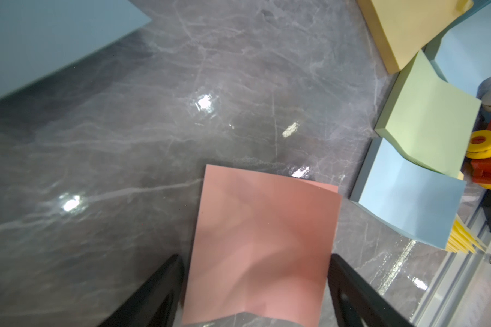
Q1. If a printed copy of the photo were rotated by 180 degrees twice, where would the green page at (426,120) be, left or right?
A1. right

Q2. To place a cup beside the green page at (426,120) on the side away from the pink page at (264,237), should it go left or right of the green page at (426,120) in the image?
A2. right

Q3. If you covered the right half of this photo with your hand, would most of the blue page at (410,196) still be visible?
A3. no

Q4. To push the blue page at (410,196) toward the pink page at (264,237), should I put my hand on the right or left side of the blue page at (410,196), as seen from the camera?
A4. right

